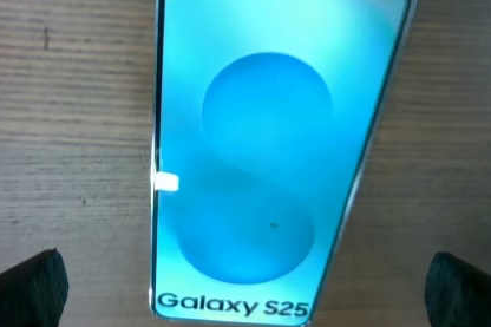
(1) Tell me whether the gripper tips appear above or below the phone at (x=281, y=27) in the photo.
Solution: Below
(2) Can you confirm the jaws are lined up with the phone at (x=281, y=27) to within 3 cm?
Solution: Nope
